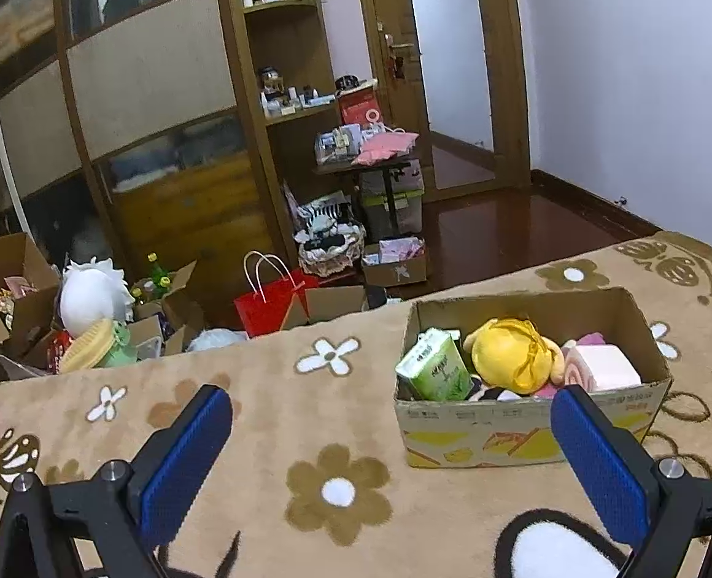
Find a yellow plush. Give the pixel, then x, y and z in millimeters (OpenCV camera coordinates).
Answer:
(511, 354), at (152, 66, 348)

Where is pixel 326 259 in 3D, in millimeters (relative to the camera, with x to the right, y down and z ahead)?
(-106, -105, 1370)

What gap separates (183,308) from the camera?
1.18 meters

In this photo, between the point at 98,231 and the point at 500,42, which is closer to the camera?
the point at 98,231

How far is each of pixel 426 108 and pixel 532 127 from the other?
2.465 ft

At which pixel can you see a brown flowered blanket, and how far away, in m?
(335, 419), 0.430 m

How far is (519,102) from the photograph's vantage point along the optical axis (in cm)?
190.2

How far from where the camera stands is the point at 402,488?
13.18 inches

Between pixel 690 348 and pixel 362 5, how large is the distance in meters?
1.97

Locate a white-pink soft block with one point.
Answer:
[606, 366]

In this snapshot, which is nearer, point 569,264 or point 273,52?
point 569,264

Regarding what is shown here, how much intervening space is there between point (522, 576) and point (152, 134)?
1523mm

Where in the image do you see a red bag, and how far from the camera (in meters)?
[269,301], 1.000 meters

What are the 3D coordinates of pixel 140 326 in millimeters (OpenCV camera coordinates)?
(-621, 108, 961)

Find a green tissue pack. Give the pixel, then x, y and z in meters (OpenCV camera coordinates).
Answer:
(435,366), at (0.065, 0.064, 0.303)

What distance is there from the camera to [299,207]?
1.50 m

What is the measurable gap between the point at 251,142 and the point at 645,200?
1695 mm

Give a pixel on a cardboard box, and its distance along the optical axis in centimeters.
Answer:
(531, 434), 28.6 centimeters

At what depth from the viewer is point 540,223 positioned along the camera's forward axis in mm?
1773

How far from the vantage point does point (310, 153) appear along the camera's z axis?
1.54 m

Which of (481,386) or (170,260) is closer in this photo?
(481,386)

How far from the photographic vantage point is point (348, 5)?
4.956 feet

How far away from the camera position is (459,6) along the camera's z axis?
1.61 m
